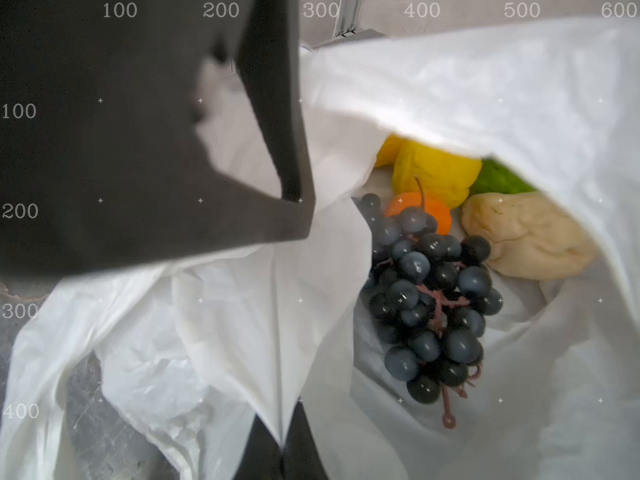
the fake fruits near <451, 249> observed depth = 211 millimeters.
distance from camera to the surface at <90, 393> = 154 millimeters.
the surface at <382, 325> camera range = 212 millimeters.
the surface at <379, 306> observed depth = 213 millimeters.
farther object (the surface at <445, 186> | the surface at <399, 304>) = The surface at <445, 186>.
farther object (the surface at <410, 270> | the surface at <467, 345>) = The surface at <410, 270>.
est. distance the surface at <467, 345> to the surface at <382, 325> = 54 millimeters.
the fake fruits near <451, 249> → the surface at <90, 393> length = 263 millimeters.
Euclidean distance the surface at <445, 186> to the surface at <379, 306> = 116 millimeters.
